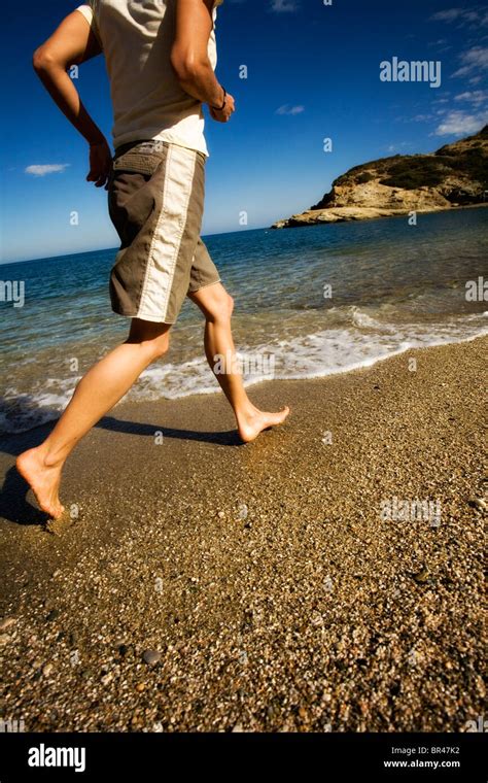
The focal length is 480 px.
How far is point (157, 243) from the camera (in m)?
1.321
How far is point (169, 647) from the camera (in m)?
1.079
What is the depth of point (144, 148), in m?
1.311
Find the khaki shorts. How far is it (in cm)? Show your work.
Pixel: (158, 229)
Endpoints: (158, 142), (158, 321)
Span in pixels = 321 - 142 = 179 px
Physical span ≈ 50.0 cm
Distance from the camera = focal length * physical span / span in pixels = 480 * 50.0 / 179 = 134.1 cm
